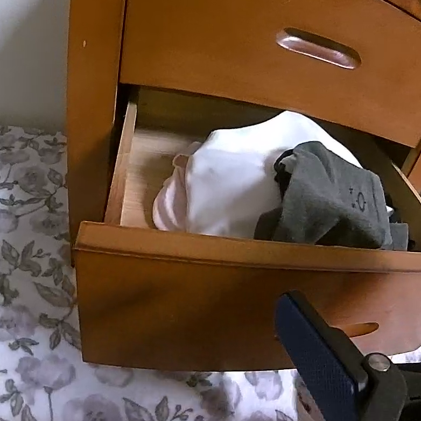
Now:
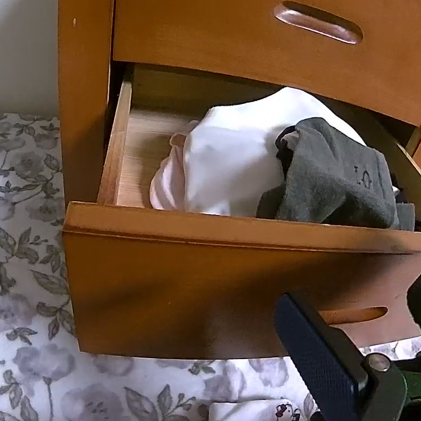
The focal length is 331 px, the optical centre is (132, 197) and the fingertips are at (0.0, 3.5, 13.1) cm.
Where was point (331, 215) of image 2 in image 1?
[324, 236]
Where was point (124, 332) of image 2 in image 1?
[128, 344]
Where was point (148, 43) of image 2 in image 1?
[154, 66]
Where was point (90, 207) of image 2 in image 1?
[100, 226]
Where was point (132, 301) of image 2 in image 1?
[135, 314]
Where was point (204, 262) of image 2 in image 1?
[206, 281]
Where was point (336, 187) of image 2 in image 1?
[330, 209]
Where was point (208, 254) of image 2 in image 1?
[209, 273]
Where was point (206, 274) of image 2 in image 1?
[207, 292]
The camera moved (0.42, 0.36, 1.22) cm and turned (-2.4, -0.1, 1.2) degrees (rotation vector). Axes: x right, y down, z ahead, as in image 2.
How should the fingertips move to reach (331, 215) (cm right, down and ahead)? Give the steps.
In image 1: (324, 236)
Lens distortion: too large to triangulate
Estimated depth ≈ 18.6 cm
Right of the camera ≈ 12.8 cm
Down from the camera ≈ 1.2 cm
Offset = (right, down, depth) − fingertips = (12.8, 1.2, 18.6) − (0.0, 3.5, 13.1) = (12.8, -2.3, 5.5) cm
If I closed now, would that point be between the fingertips? no
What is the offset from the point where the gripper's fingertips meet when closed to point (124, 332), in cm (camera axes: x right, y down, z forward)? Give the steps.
In image 1: (128, 344)
Lens distortion: too large to triangulate
Estimated depth ≈ 20.6 cm
Right of the camera ≈ -0.5 cm
Down from the camera ≈ 8.9 cm
Offset = (right, down, depth) − fingertips = (-0.5, 8.9, 20.6) − (0.0, 3.5, 13.1) = (-0.5, 5.4, 7.5) cm
If I closed now, would that point be between the fingertips? no
